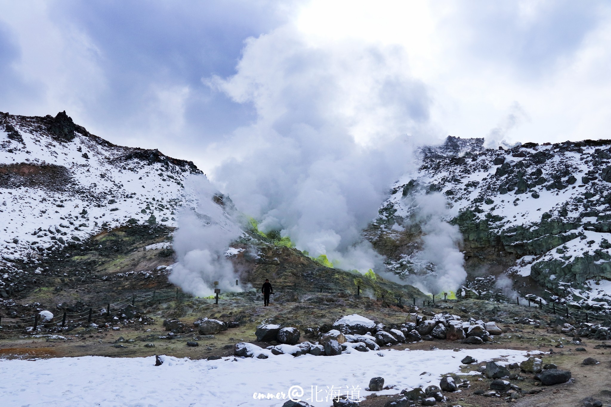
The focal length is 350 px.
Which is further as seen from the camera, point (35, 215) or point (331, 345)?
point (35, 215)

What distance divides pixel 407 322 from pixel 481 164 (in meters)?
56.4

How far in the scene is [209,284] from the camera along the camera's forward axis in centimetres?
2975

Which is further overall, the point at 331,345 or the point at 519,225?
the point at 519,225

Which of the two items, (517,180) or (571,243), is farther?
(517,180)

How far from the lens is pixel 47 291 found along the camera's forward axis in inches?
1012

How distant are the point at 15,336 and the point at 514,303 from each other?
39.0 metres

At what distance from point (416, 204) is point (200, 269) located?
4387cm

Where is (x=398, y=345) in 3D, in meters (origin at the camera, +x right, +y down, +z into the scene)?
(3.55, 5.46, 13.49)

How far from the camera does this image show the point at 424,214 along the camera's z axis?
5991 cm

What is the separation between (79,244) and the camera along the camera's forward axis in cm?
3719

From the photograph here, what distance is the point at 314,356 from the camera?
11.4 meters

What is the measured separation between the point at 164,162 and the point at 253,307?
175ft

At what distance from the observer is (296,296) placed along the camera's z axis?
2544 centimetres

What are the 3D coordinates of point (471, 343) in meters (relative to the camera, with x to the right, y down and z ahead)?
(6.12, 5.19, 12.99)

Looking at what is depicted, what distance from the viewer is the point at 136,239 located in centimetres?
3959

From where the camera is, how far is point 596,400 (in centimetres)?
574

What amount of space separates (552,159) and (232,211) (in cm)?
5321

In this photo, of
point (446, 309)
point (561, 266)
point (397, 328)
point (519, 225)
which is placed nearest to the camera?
point (397, 328)

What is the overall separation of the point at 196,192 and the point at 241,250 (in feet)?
103

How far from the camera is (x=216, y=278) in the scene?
3089 centimetres

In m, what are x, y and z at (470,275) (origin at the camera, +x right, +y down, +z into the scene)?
(22.29, 9.82, 47.66)

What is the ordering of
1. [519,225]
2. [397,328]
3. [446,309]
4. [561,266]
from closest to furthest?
[397,328], [446,309], [561,266], [519,225]
